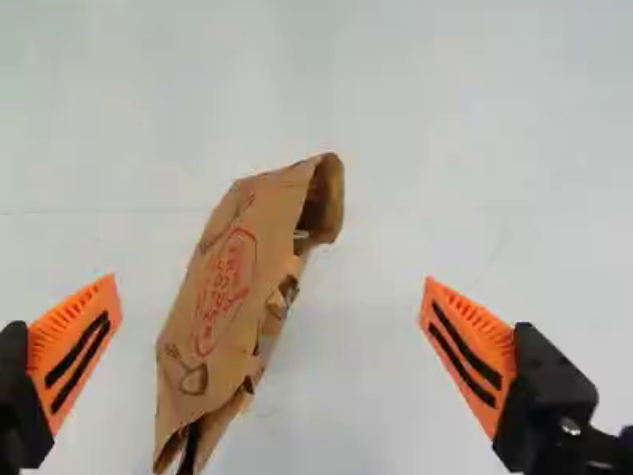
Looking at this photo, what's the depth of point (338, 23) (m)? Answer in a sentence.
Point (338, 23) appears at a camera distance of 0.745 m.
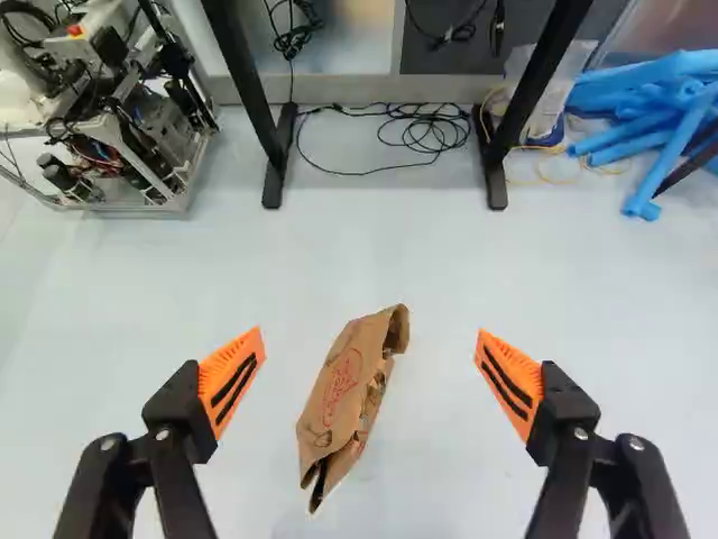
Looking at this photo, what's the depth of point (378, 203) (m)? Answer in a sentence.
Point (378, 203) appears at a camera distance of 1.024 m.
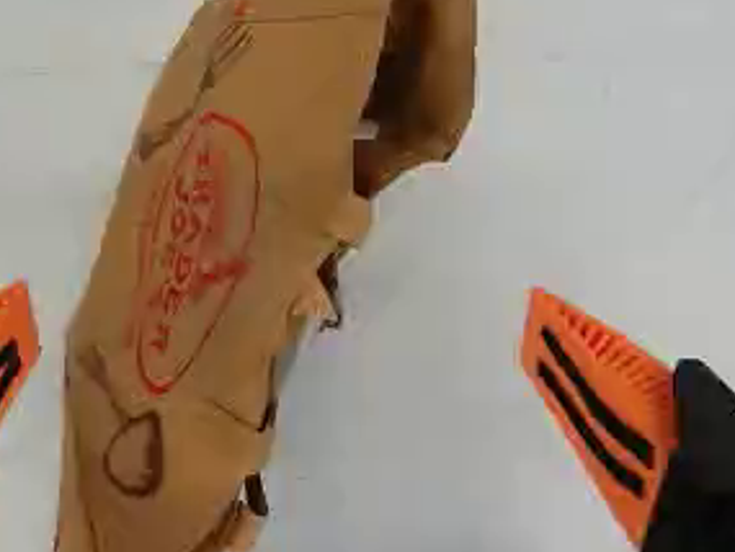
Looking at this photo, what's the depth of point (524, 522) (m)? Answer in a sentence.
Point (524, 522) appears at a camera distance of 0.663 m.
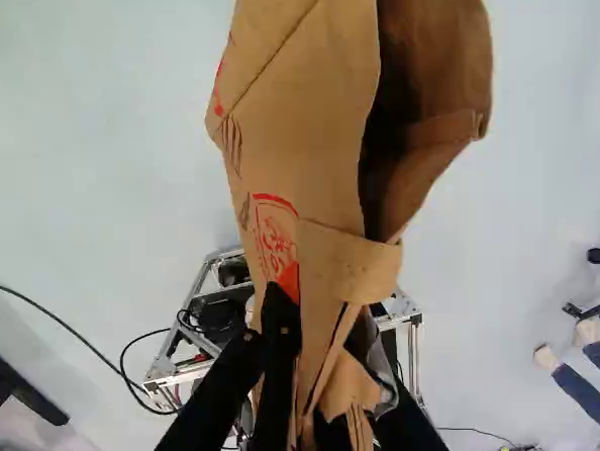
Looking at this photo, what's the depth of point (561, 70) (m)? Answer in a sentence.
Point (561, 70) appears at a camera distance of 0.838 m.
